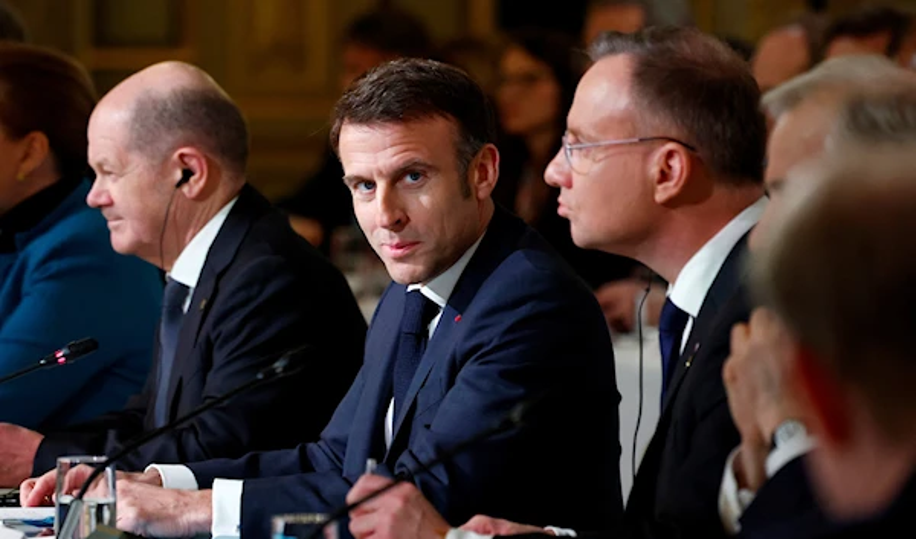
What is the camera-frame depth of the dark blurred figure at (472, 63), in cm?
1218.7
